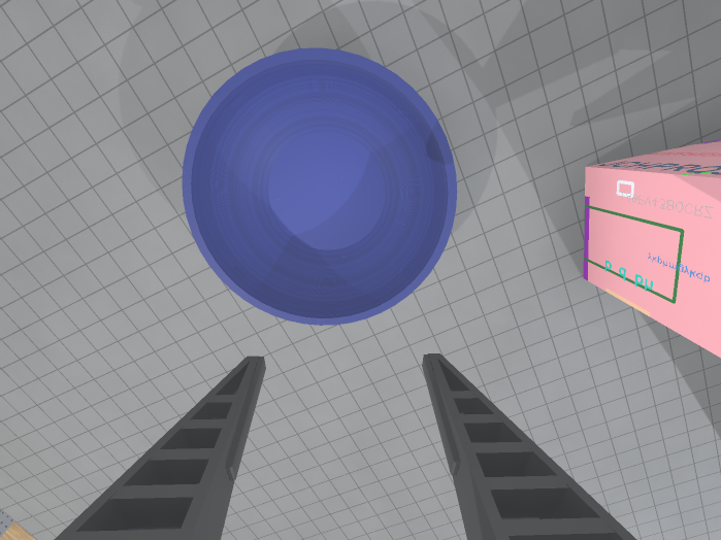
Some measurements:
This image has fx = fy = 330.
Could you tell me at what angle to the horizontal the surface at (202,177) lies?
73°
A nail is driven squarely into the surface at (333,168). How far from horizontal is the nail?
90°
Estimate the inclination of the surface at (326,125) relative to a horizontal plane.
37°
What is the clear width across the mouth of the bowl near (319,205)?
13.4 centimetres
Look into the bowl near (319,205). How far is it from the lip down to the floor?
4.2 centimetres
